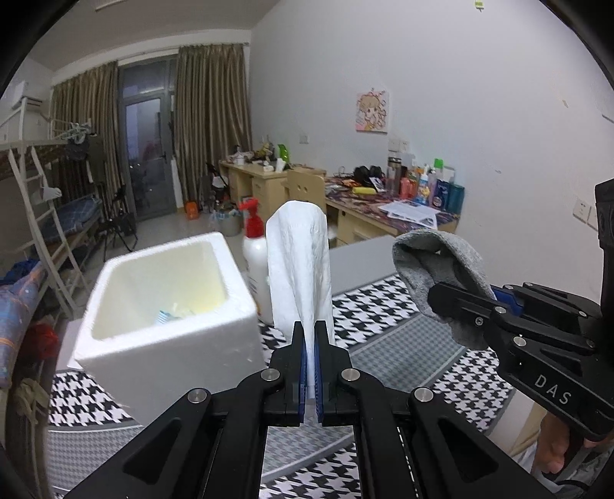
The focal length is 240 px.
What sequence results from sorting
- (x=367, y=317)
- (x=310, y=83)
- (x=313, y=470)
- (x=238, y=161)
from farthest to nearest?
(x=238, y=161) → (x=310, y=83) → (x=367, y=317) → (x=313, y=470)

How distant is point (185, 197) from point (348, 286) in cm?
348.8

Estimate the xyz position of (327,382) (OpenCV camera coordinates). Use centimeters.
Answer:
(0.7, 4.1, 7.8)

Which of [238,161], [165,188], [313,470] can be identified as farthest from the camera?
[165,188]

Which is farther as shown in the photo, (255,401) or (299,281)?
(299,281)

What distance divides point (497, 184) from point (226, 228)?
2.43m

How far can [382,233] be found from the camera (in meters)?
0.87

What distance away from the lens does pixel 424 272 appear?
0.13 m

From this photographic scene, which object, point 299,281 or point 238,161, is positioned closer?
point 299,281

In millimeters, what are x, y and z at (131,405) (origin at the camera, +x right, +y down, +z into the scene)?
(-173, 135, 151)

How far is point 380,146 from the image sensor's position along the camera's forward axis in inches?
53.94

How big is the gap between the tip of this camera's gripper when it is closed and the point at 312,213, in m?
0.07

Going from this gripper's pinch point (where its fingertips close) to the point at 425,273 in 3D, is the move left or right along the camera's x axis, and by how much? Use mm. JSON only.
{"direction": "right", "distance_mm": 72}

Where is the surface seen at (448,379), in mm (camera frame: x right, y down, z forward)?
(207, 166, 277)

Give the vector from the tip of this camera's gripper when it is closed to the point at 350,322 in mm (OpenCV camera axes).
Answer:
(71, 59, 260)

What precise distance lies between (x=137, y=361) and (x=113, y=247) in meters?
3.26

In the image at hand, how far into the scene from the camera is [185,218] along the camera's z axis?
3.08 metres

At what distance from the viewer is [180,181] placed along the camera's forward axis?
302.7 centimetres

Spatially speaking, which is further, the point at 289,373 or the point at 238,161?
the point at 238,161

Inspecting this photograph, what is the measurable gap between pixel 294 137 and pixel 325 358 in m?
2.56

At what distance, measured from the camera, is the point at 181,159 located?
2871 millimetres

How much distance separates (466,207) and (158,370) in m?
1.33

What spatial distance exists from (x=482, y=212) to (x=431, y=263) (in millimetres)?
1162

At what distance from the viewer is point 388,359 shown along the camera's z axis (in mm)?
319

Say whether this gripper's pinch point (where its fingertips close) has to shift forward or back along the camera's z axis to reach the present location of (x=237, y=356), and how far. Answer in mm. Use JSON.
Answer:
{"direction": "forward", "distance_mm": 55}

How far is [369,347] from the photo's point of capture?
0.34 meters

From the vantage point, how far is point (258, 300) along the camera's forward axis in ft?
1.18
